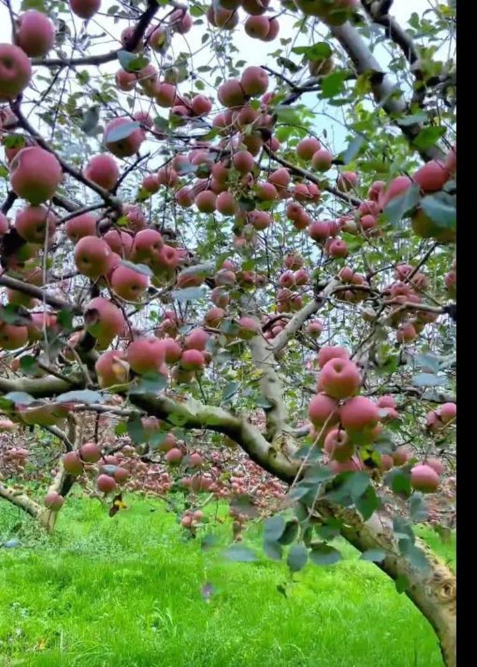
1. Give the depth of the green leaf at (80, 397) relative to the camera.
1.52 m
